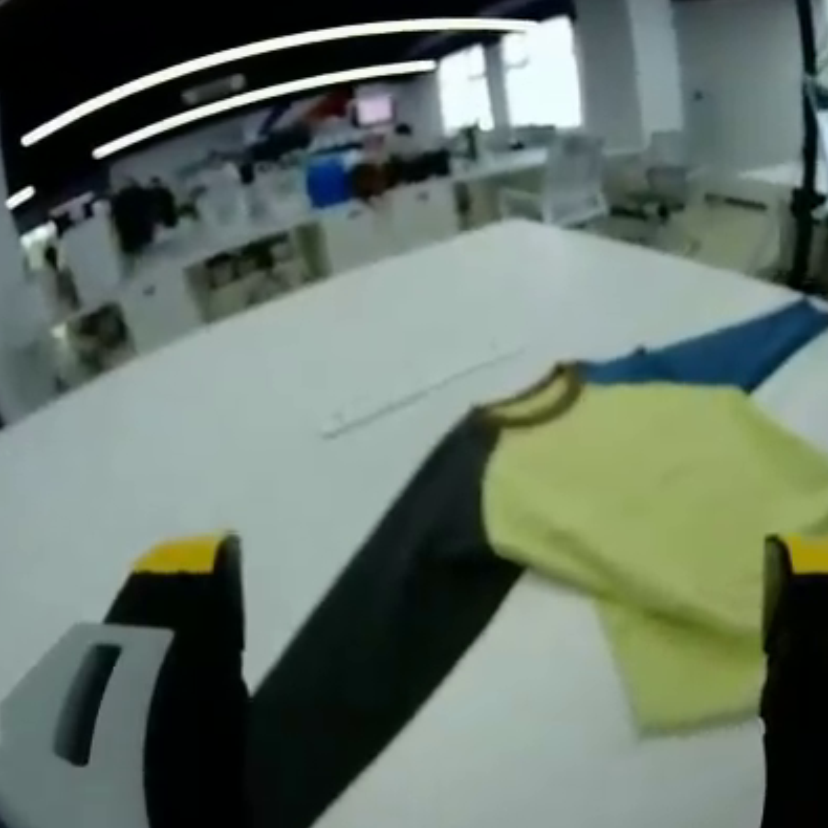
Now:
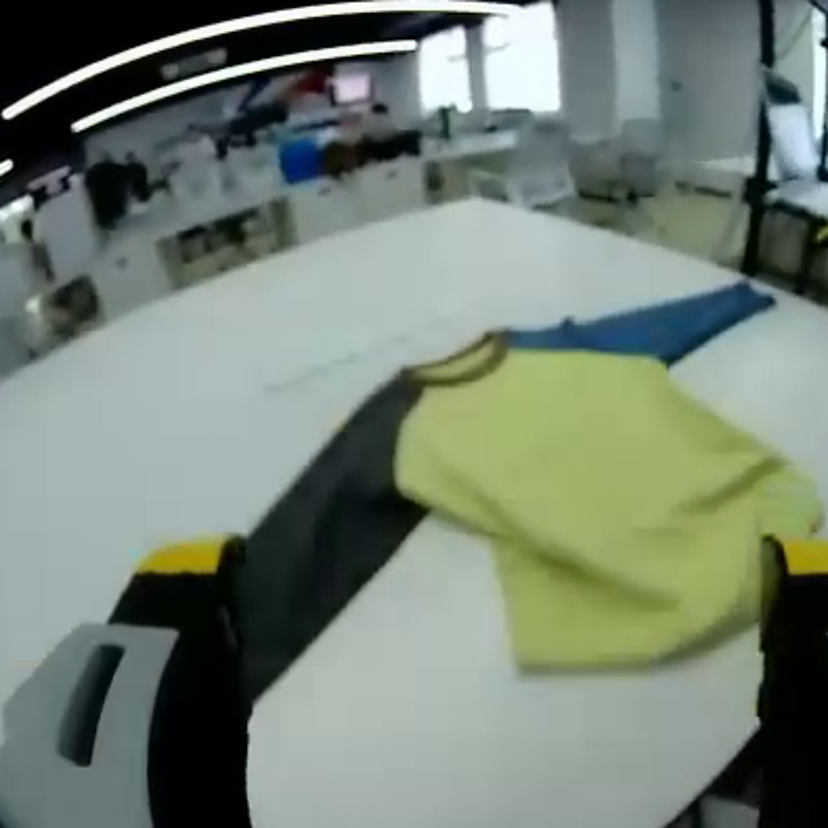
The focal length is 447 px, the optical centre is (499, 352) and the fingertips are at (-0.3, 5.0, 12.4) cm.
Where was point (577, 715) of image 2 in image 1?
[701, 773]
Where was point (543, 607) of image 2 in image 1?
[660, 666]
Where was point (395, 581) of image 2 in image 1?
[496, 646]
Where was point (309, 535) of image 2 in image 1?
[395, 598]
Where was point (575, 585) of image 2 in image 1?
[688, 639]
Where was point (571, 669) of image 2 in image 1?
[691, 727]
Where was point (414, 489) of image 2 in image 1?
[506, 545]
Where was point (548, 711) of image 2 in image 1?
[671, 771]
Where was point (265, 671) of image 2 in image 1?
[362, 747]
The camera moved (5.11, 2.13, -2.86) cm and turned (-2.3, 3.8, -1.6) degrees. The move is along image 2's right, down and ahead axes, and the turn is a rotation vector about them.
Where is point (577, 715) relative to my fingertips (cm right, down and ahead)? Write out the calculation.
Match in image 1: (701, 773)
Lens distortion: too large to triangulate
Depth ≈ 19.4 cm
Right of the camera ≈ 4.6 cm
Down from the camera ≈ 21.3 cm
From the fingertips = (right, down, depth) - fingertips = (4.6, 21.3, 19.4) - (-0.3, 5.0, 12.4) = (4.9, 16.3, 7.0) cm
Between the fingers? no
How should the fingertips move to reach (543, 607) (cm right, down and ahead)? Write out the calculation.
Match in image 1: (660, 666)
Lens distortion: too large to triangulate
Depth ≈ 26.1 cm
Right of the camera ≈ 2.9 cm
Down from the camera ≈ 17.0 cm
From the fingertips = (right, down, depth) - fingertips = (2.9, 17.0, 26.1) - (-0.3, 5.0, 12.4) = (3.2, 12.0, 13.7) cm
Between the fingers? no
